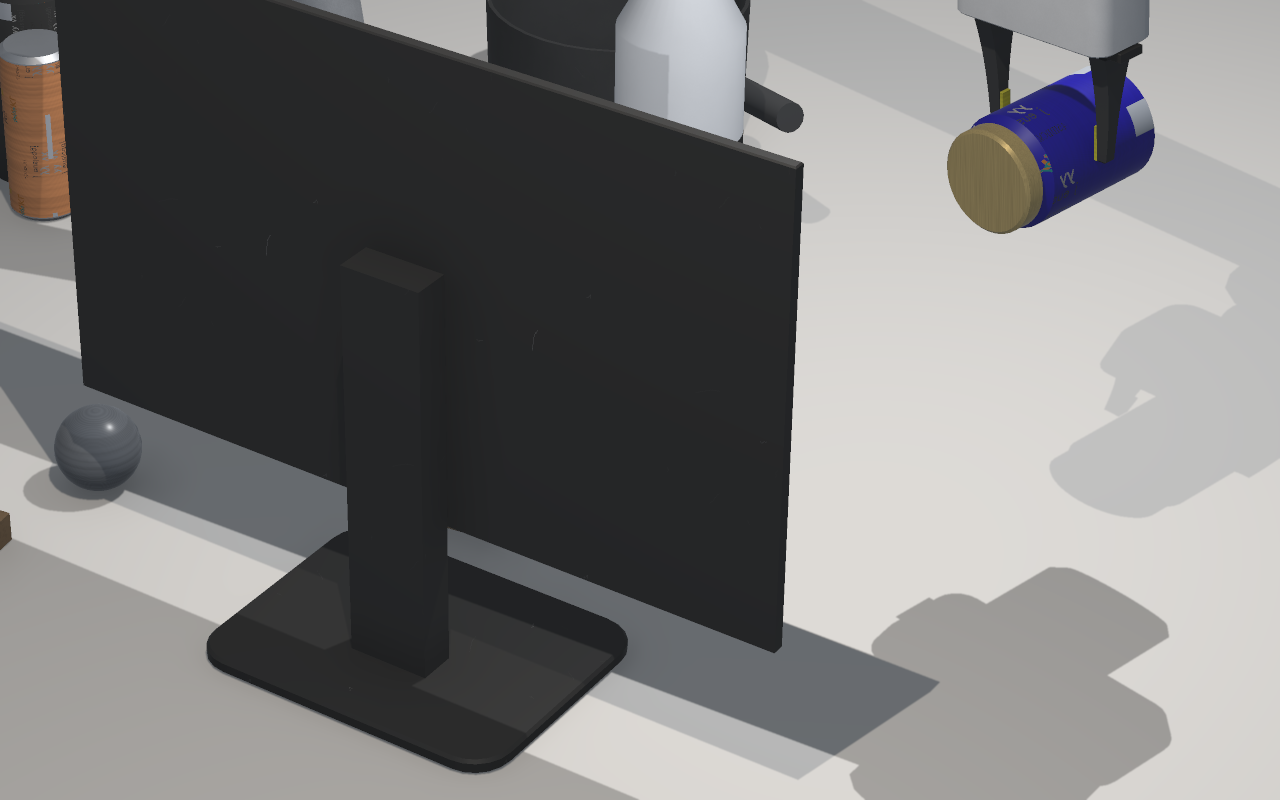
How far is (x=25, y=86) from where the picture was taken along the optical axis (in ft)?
8.75

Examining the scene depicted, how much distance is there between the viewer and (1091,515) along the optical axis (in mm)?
2426

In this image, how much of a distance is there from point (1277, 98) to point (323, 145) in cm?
105.1

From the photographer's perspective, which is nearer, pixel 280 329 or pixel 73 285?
pixel 280 329

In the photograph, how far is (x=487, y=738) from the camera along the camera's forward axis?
7.214ft

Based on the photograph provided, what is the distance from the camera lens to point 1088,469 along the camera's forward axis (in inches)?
97.34

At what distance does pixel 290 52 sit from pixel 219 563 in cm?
39.8

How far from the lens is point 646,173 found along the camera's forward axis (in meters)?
2.00

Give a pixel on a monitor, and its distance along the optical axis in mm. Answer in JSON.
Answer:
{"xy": [439, 346], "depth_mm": 2142}

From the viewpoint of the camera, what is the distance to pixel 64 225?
8.939 feet

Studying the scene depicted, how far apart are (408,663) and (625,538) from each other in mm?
190

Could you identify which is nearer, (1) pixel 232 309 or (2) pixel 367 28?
(2) pixel 367 28

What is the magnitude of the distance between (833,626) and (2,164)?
81.3 cm

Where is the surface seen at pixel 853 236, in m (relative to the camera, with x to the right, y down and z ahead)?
(0.156, -0.120, 2.730)

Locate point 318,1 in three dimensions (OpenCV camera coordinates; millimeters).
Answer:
(-215, -267, 2494)

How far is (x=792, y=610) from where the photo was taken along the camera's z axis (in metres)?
2.33

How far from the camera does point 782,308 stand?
2.00m

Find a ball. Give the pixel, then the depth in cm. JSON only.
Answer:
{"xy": [98, 447], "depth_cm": 239.5}

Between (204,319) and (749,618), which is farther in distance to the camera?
(204,319)
